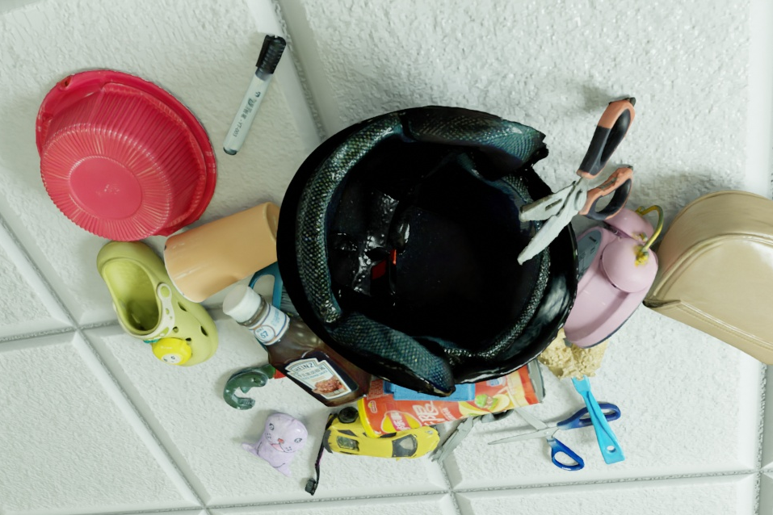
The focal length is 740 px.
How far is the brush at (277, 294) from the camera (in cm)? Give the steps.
Opposite edges: (271, 263), (295, 319)
Real span parallel to the image plane ≈ 6.9 cm
Span in the image = √((295 − 271)² + (319 − 263)²) = 61 px
Distance from the camera = focal length × real span / span in the image = 740 × 6.9 / 61 = 83.7 cm
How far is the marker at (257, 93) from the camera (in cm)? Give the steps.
Opposite edges: (277, 36), (231, 154)
Real span parallel to the image plane ≈ 12.0 cm
Span in the image = √((277 − 231)² + (154 − 36)²) = 127 px
Distance from the camera = focal length × real span / span in the image = 740 × 12.0 / 127 = 69.9 cm
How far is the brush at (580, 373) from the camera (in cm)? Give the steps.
Opposite edges: (549, 344), (624, 459)
Real span parallel to the image plane ≈ 16.0 cm
Span in the image = √((624 − 549)² + (459 − 344)²) = 137 px
Distance from the camera = focal length × real span / span in the image = 740 × 16.0 / 137 = 86.4 cm
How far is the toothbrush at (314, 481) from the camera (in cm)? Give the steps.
Opposite edges: (335, 414), (309, 493)
Real span parallel to the image plane ≈ 11.8 cm
Span in the image = √((335 − 309)² + (493 − 414)²) = 83 px
Distance from the camera = focal length × real span / span in the image = 740 × 11.8 / 83 = 105.2 cm
